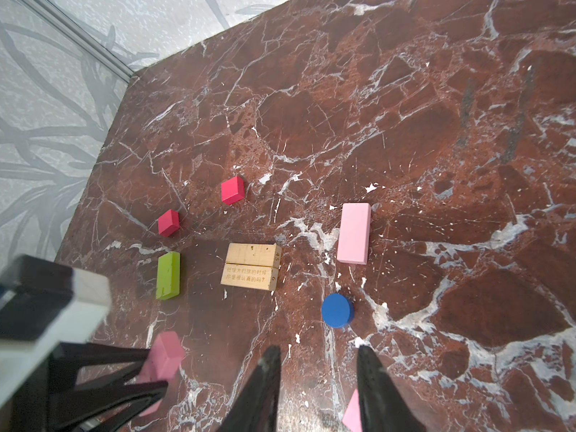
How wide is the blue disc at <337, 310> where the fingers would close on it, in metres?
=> roughly 0.033 metres
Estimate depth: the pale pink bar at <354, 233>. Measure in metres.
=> roughly 0.258 metres
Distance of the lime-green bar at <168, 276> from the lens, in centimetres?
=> roughly 35.3 centimetres
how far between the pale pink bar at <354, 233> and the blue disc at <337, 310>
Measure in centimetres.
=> roughly 7.5 centimetres
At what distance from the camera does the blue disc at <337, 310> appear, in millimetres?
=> roughly 239 millimetres
